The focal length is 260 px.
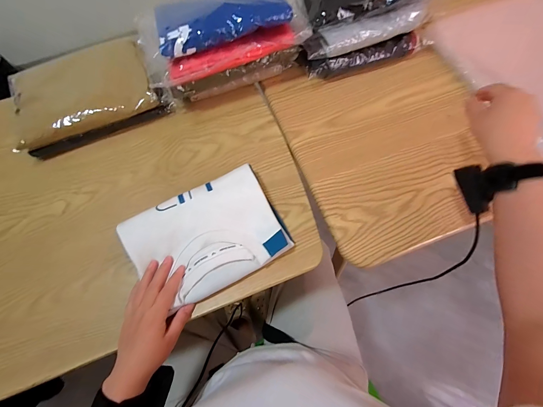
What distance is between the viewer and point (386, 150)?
477 millimetres

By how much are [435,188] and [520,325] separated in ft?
0.749

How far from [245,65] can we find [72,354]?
562mm

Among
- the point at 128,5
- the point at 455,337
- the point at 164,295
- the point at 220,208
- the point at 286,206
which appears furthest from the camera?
the point at 455,337

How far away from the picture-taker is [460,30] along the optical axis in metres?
0.556

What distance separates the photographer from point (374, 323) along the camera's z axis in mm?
1014

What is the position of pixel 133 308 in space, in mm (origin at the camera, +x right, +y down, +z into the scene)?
(-199, 151, 371)

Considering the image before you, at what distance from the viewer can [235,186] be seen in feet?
1.387

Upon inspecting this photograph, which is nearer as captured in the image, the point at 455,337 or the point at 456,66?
the point at 456,66

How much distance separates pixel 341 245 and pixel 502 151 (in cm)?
24.5

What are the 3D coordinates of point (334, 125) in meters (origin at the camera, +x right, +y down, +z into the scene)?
(0.123, -0.153, 0.503)

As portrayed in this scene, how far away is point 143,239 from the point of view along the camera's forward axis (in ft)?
1.320

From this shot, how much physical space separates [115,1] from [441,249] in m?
1.271

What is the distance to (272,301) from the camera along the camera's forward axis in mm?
639

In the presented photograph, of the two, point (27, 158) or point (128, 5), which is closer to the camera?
point (27, 158)

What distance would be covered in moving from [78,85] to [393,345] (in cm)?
124.3

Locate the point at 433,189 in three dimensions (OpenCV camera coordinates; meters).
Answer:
(0.280, -0.025, 0.445)

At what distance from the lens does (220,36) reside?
0.437 m

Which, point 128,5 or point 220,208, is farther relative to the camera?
point 128,5

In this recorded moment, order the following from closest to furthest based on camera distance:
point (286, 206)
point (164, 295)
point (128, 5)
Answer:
1. point (164, 295)
2. point (286, 206)
3. point (128, 5)

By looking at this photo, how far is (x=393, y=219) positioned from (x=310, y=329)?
0.294m

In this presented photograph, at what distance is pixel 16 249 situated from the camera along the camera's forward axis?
1.444 ft

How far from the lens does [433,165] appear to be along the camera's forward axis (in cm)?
46.5
